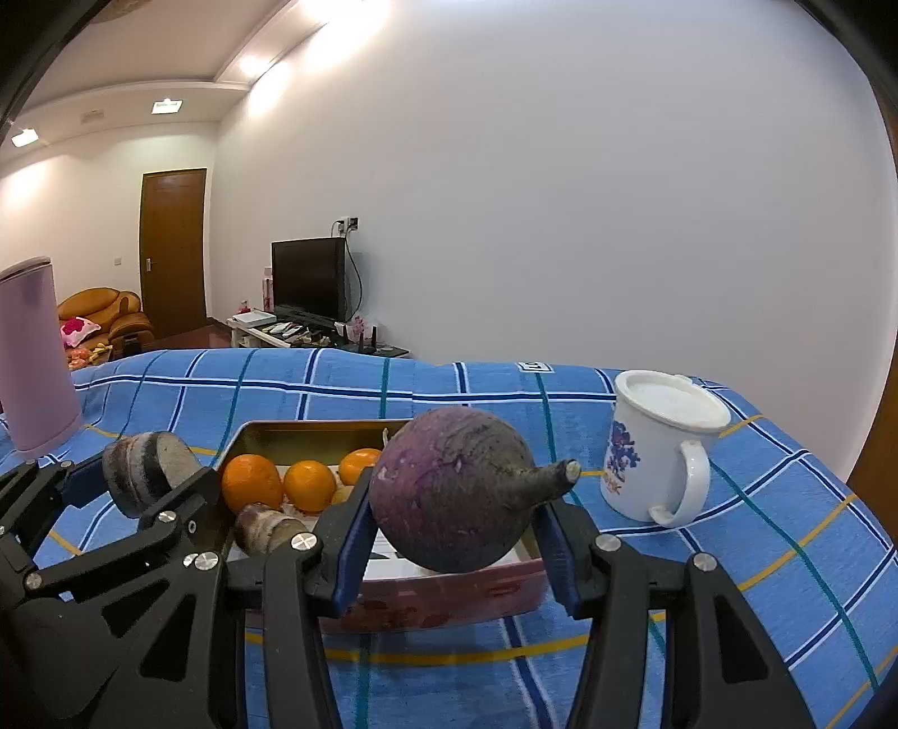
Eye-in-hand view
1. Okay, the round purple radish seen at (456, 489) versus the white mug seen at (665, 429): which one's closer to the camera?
round purple radish
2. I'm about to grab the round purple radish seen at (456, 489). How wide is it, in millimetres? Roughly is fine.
45
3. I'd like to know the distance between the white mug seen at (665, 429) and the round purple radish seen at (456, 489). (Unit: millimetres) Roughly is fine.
178
